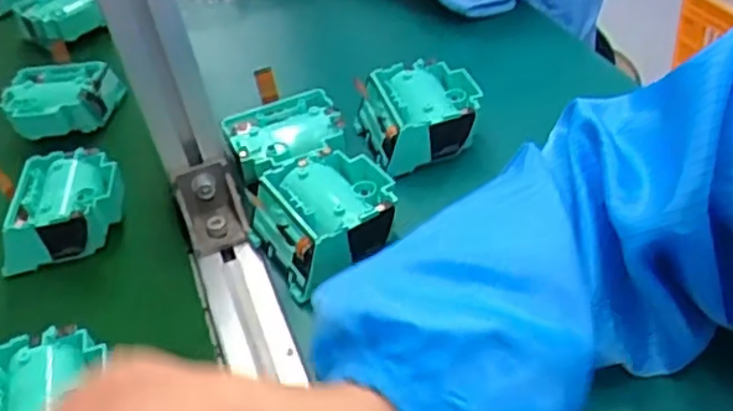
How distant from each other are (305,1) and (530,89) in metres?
0.243

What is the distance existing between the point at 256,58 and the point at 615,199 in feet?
1.684

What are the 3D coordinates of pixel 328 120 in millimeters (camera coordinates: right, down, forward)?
(-25, -56, 481)

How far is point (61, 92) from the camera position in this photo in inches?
22.46

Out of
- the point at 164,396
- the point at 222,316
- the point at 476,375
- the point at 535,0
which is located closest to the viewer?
the point at 164,396

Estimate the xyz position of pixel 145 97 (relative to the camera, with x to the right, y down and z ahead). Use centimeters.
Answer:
(-13.2, -6.5, 43.5)

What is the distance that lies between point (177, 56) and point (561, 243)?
253mm

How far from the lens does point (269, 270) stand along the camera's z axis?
442 millimetres

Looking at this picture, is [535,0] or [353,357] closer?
[353,357]

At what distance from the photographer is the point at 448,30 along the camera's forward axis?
64.5 centimetres

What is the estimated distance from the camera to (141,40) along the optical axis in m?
0.413

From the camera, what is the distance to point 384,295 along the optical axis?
30.9cm

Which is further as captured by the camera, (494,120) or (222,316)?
(494,120)

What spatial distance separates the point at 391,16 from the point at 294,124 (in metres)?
0.263

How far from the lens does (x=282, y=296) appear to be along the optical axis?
0.427 meters

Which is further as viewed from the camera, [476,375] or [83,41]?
[83,41]

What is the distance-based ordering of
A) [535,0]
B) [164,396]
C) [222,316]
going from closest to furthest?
1. [164,396]
2. [222,316]
3. [535,0]

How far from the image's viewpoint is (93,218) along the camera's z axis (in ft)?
1.492

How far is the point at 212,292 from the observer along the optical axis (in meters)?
0.437

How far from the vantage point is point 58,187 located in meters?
0.475

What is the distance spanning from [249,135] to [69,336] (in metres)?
0.169

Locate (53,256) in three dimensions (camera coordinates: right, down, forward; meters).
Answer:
(-0.201, 0.033, 0.468)

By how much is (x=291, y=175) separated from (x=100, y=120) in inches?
8.99
